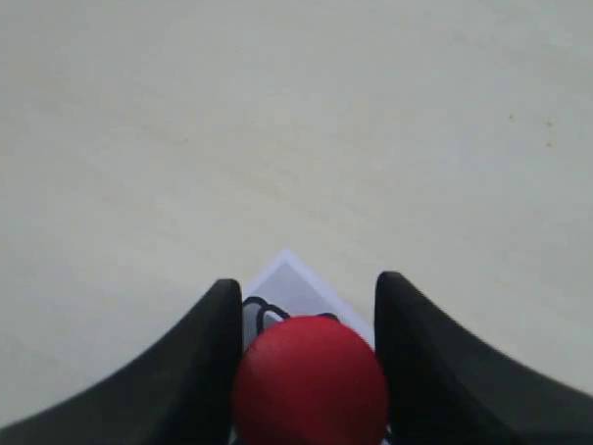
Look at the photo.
Q: Please report the distance between the lens and the point at column 175, row 26. [cm] Round it.
A: 21
Q: How far is the point at column 200, row 246 from the point at column 316, row 428? [cm] Round it.
A: 10
Q: Is the point at column 316, row 428 more remote from the camera than the point at column 4, row 359?
A: No
Q: Say the depth of the point at column 200, row 246. [cm] Round it.
A: 18
